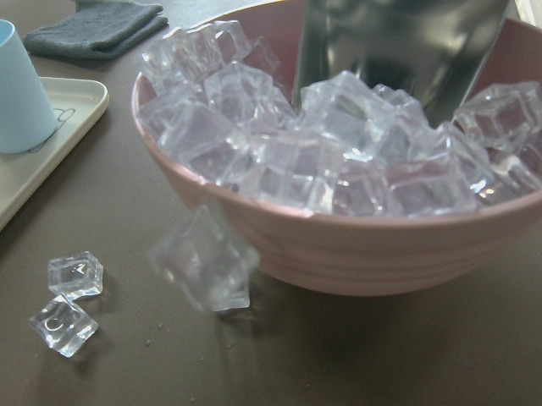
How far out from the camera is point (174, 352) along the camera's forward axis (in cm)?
20.5

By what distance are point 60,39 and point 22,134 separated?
0.180 m

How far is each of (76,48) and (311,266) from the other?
0.396 m

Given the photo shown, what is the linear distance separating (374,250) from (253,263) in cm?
4.8

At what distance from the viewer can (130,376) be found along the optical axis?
0.199m

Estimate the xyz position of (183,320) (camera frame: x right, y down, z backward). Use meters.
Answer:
(-0.048, 0.063, -0.216)

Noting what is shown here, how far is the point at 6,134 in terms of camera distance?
0.996 feet

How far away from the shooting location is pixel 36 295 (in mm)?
237

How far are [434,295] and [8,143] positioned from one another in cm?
32.5

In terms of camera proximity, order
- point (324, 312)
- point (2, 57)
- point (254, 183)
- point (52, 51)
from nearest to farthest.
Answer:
point (254, 183) < point (324, 312) < point (2, 57) < point (52, 51)

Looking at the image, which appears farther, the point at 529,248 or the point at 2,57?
the point at 2,57

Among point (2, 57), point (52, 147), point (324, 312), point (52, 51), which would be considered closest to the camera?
point (324, 312)

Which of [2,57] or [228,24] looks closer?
[228,24]

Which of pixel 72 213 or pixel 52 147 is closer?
pixel 72 213

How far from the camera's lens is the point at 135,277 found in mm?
238

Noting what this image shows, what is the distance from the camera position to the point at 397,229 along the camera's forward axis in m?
0.111

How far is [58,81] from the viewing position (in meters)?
0.377

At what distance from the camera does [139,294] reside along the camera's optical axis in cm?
22.9

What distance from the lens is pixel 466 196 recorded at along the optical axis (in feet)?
0.425

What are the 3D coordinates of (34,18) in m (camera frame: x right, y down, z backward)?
(-0.306, -0.242, -0.505)

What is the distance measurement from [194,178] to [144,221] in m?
0.150

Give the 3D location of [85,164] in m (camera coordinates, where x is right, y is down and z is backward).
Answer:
(-0.146, -0.032, -0.308)

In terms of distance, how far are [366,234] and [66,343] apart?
174 millimetres
